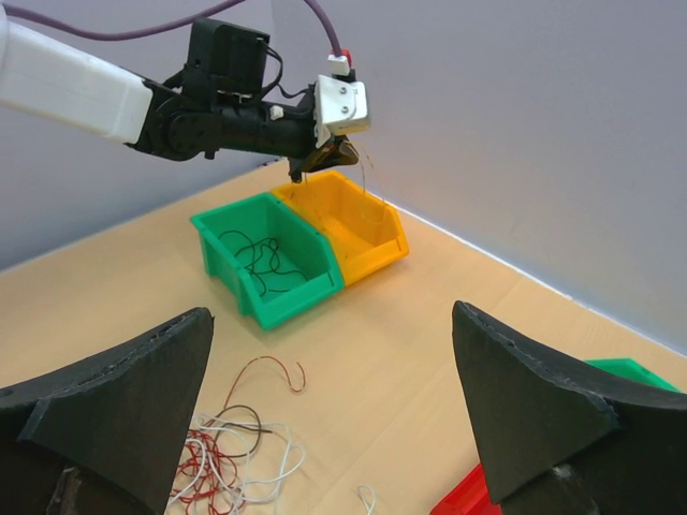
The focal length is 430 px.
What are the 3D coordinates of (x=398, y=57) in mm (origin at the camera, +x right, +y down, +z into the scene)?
(78, -298, 619)

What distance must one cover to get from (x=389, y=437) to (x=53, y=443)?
1.278 feet

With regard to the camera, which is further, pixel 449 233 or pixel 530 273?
pixel 449 233

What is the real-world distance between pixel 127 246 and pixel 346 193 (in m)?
0.33

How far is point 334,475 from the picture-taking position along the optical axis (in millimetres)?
387

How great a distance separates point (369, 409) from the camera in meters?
0.44

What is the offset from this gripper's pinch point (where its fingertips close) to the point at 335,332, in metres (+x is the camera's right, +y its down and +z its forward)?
(-0.007, 0.068, 0.368)

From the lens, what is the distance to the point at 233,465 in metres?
0.38

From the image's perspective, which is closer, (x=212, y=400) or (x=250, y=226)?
(x=212, y=400)

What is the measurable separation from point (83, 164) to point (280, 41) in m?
0.40

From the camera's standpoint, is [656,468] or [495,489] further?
[495,489]

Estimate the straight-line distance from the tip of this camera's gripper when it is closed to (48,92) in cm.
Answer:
28.5

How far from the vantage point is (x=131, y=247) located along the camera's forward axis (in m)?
0.61

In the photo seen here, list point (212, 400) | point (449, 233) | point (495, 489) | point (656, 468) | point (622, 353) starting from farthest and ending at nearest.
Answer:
point (449, 233)
point (622, 353)
point (212, 400)
point (495, 489)
point (656, 468)

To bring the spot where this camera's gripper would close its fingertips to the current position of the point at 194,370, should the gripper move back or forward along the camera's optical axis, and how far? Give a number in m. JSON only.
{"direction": "back", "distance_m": 0.019}

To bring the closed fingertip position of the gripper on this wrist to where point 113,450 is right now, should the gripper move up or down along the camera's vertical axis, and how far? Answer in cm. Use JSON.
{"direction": "down", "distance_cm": 2.0}

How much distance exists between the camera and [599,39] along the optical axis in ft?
1.46

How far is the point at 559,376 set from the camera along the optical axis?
0.08 meters

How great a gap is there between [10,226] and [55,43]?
413 millimetres

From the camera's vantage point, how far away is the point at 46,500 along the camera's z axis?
69 millimetres

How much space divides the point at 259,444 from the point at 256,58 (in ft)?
1.18

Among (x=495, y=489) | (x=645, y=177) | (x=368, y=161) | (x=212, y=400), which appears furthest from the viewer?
(x=368, y=161)

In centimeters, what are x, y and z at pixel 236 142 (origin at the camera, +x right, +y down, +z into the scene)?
(-10.7, -11.6, 41.6)

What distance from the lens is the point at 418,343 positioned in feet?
1.68

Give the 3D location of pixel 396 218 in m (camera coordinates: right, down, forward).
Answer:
(0.071, -0.058, 0.591)

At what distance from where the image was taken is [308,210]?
0.67 metres

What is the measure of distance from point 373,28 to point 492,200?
1.016 ft
